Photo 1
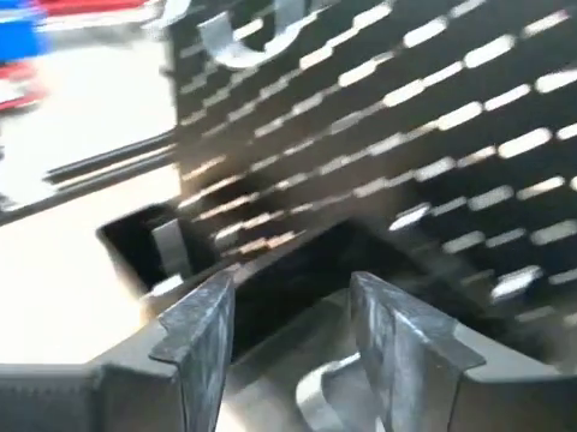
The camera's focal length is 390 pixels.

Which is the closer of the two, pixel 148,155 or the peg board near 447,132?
The peg board near 447,132

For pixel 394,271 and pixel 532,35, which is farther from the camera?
Pixel 394,271

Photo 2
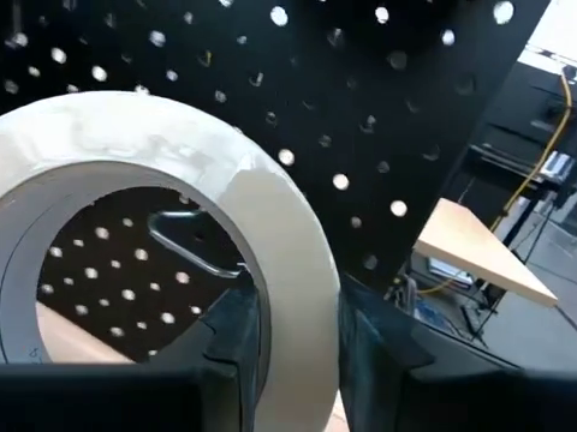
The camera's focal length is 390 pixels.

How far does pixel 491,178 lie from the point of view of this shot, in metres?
2.52 meters

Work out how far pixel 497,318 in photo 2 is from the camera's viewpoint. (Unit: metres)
2.61 meters

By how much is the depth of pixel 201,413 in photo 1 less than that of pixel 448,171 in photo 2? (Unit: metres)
0.09 meters

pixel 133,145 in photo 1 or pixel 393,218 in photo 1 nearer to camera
Pixel 393,218 in photo 1

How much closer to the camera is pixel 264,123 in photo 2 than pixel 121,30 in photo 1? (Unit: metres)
3.00 meters

